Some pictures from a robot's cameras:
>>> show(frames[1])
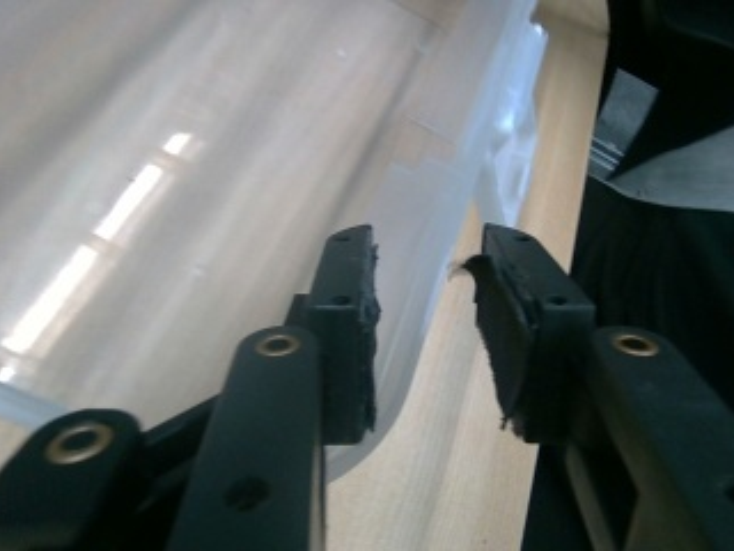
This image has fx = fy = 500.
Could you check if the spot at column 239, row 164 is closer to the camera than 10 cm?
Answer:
nope
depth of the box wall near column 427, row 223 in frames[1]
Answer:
roughly 14.4 cm
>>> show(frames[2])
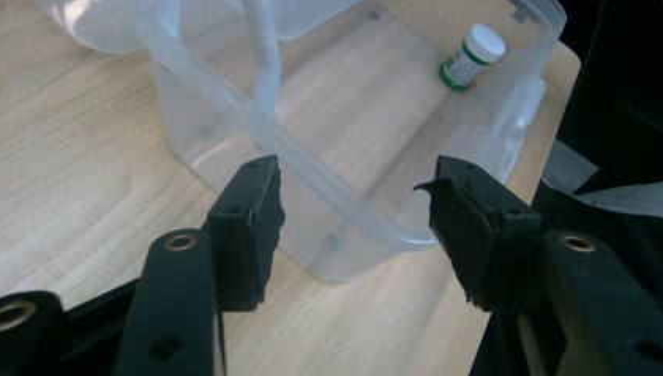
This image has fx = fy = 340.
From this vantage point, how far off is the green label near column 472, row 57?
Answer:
roughly 33.9 cm
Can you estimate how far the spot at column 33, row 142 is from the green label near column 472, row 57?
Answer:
roughly 36.3 cm
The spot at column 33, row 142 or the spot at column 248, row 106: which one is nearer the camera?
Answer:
the spot at column 248, row 106
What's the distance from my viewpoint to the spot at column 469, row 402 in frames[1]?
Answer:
roughly 22.3 cm
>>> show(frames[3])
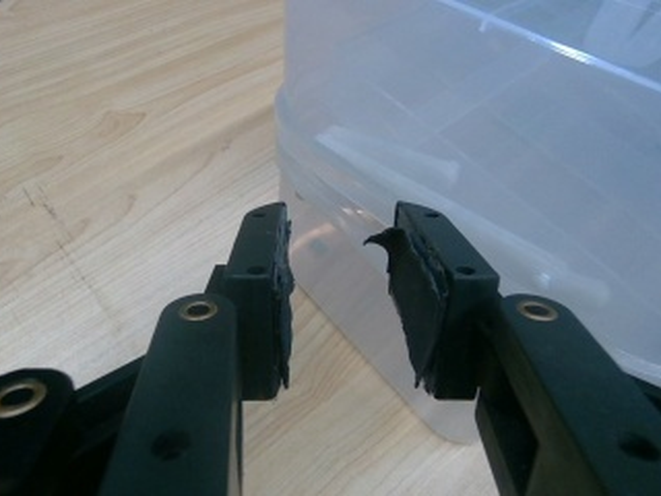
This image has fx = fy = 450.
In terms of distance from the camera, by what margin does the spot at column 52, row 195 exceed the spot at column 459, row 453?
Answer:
roughly 3.7 cm
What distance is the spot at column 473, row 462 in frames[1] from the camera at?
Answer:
roughly 21.2 cm
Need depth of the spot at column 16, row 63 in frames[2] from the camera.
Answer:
roughly 22.7 cm
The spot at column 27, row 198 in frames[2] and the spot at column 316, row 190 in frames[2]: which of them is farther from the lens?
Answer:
the spot at column 27, row 198 in frames[2]
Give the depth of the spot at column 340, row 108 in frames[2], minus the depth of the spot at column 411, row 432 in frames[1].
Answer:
9.4 cm
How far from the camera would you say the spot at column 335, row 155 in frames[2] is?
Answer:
roughly 27.9 cm
